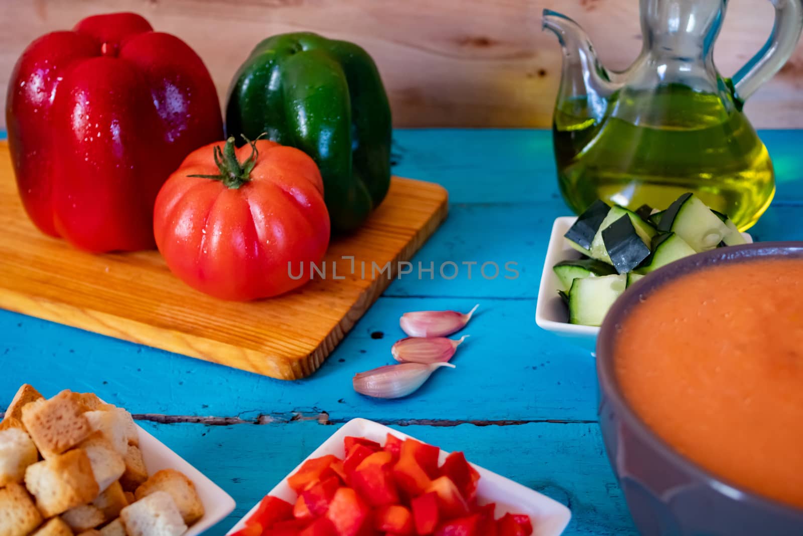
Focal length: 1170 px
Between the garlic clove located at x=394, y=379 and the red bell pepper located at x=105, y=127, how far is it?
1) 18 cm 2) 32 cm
1)

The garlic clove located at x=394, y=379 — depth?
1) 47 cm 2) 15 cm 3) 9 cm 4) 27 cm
1)

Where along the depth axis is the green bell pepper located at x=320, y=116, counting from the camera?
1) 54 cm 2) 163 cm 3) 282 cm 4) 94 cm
1)

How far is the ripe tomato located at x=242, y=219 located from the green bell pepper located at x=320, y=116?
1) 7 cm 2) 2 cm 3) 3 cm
1)

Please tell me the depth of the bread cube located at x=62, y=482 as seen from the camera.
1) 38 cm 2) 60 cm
1)

